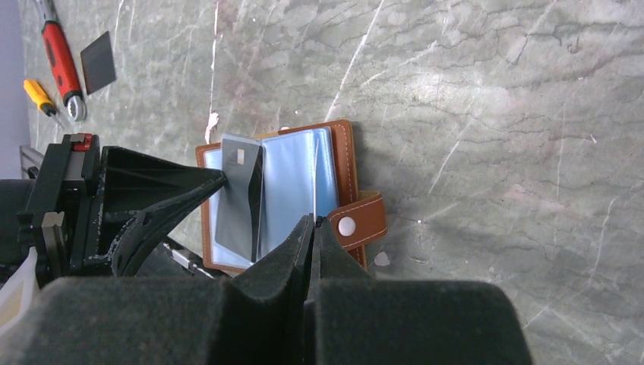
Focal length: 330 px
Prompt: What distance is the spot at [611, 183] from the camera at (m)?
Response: The spot at [611, 183] sits about 0.130m away.

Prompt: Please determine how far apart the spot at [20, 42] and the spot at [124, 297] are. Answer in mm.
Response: Roughly 745mm in a straight line.

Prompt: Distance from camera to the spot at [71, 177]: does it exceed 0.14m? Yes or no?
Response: Yes

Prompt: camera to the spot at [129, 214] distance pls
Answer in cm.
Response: I'd say 18.1cm.

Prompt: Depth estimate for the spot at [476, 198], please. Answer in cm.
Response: 16.0cm or so.

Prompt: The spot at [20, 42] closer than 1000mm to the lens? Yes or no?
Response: Yes

